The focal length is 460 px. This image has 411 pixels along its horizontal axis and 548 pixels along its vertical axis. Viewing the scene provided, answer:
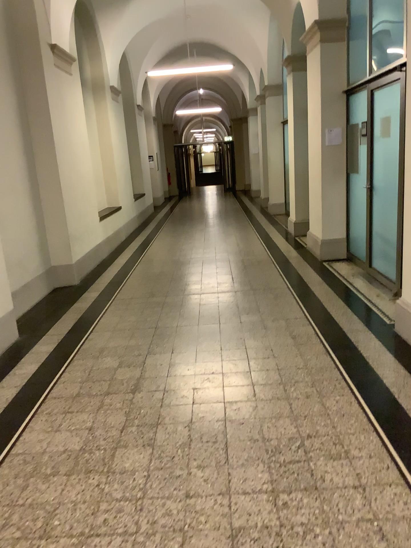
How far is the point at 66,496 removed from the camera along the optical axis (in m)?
2.16

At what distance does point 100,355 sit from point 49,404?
2.51ft

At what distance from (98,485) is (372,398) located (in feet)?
5.45

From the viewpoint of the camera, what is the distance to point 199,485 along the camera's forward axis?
216 centimetres

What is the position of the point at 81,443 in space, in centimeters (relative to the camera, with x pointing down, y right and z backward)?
(99, -69, -257)

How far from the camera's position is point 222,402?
2.88m

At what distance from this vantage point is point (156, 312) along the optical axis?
4.68 metres

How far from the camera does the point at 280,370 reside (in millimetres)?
3250

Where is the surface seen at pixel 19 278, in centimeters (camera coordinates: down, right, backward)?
(11, -198, -486)

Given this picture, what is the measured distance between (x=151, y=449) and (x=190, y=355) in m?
1.21

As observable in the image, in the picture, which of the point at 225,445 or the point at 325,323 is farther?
the point at 325,323

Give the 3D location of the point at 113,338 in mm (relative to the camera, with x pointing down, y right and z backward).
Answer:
(629, -816, -4078)

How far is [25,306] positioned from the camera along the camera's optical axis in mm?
4633

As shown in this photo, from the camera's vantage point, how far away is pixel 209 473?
2240 millimetres

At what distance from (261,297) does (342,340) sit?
133 cm

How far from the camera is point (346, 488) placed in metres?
2.08

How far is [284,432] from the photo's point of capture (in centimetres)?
252

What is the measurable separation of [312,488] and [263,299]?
2.80 metres

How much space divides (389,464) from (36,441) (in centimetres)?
191
